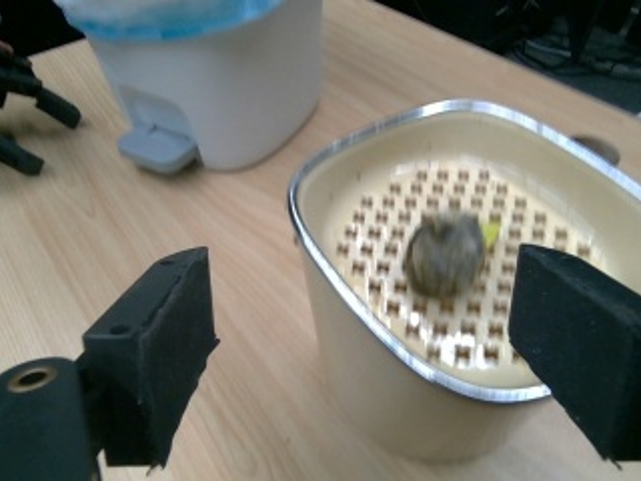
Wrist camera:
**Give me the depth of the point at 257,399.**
About 0.265 m

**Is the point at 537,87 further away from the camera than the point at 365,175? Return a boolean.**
True

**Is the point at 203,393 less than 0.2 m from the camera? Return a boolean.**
False

